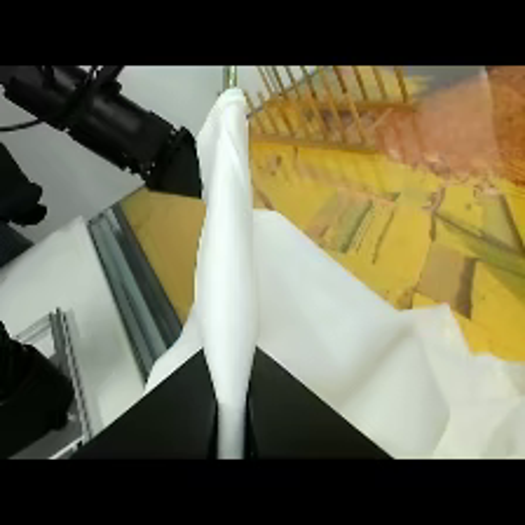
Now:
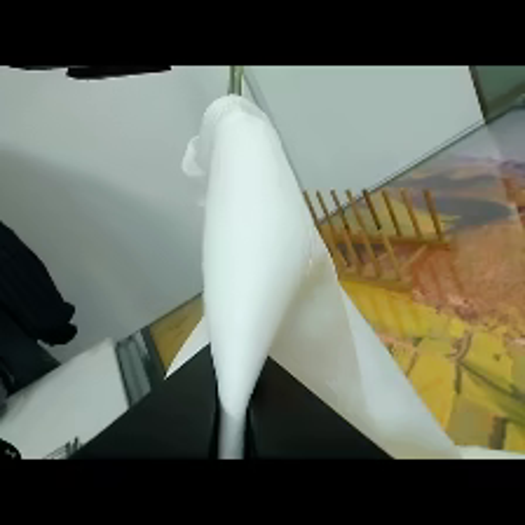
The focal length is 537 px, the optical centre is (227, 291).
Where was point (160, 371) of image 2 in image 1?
[133, 243]
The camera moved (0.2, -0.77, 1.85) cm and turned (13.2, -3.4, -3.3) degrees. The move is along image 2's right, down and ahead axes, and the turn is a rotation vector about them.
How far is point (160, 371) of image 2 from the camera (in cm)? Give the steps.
Same point in image 1: (133, 243)
Lens distortion: small
Corrected for the turn = (133, 243) rotated by (-13.2, 3.4, 3.3) degrees = (165, 363)
Disparity in y = 363 - 371 = -8 px, too small to triangulate
Estimated depth: about 95.1 cm
